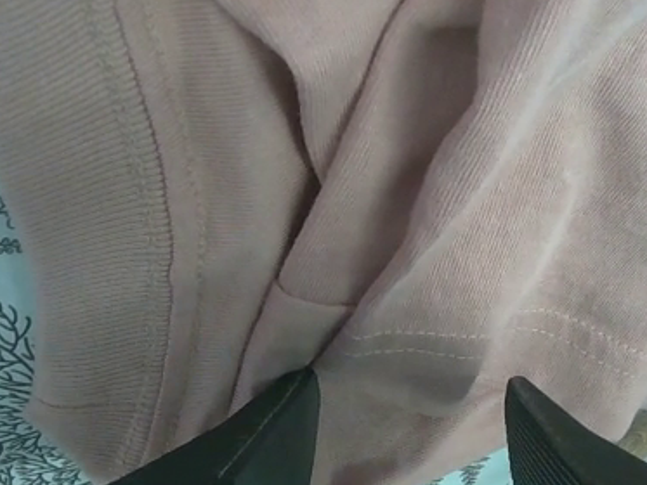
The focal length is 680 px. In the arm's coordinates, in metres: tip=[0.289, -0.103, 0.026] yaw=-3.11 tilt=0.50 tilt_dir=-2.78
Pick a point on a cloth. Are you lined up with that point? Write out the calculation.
Cloth: at (434, 142)
Spot straight below the gripper: (405, 388)
Offset right in the picture ~ 0.008 m
Offset up in the picture ~ 0.056 m
Picture right, in the arm's axes = (cos(yaw), sin(yaw)) = (cos(-3.11), sin(-3.11)) = (-1.000, -0.032)
Picture up, in the arm's axes = (-sin(yaw), cos(yaw)) = (0.032, -1.000)
Move = offset right * picture right + offset up * picture up = 0.008 * (-1.000, -0.032) + 0.056 * (0.032, -1.000) = (-0.006, -0.056) m
Goal = tip + move = (0.289, -0.103) + (-0.006, -0.056) = (0.283, -0.159) m
Distance to move = sqrt((-0.006)**2 + (-0.056)**2) = 0.056 m
Lined up (within 0.02 m)? 0.056 >= 0.02, so no
